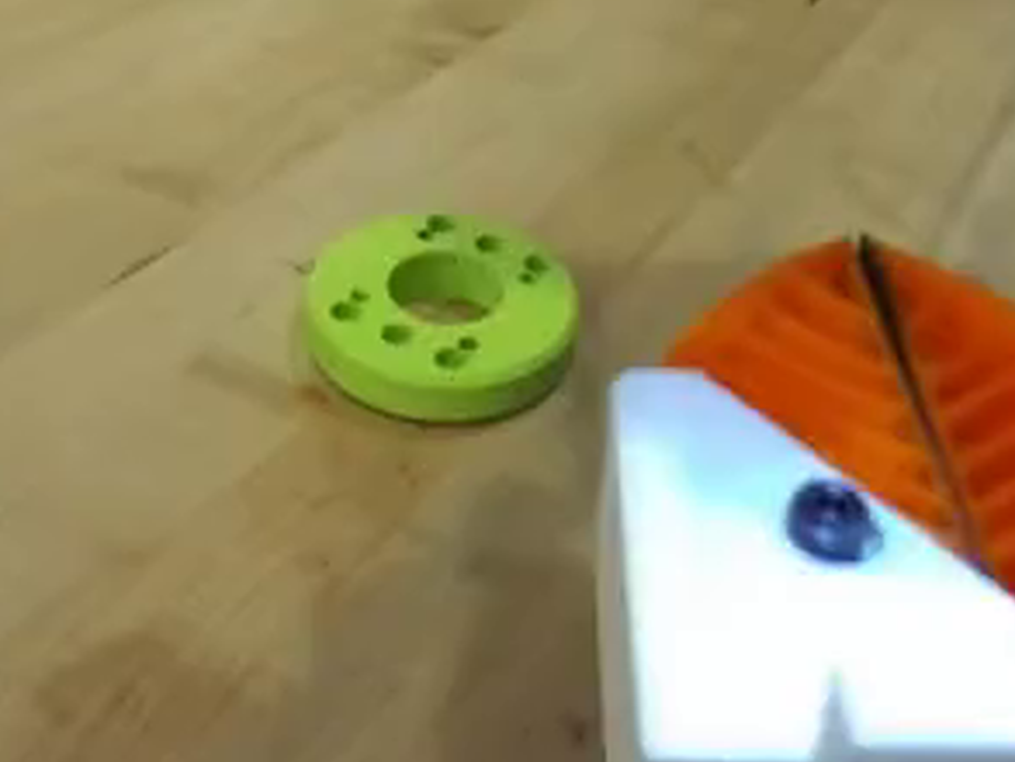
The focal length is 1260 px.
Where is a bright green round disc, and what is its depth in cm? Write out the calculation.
Location: (438, 292)
Endpoints: (306, 318), (576, 318)
Size in the image = 576 - 306 = 270 px
Actual size ≈ 8.5 cm
Depth = focal length · actual size / size in the image = 1260 · 8.5 / 270 = 39.7 cm
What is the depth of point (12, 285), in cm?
41.2
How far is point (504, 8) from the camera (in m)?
0.619
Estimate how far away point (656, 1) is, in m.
0.648
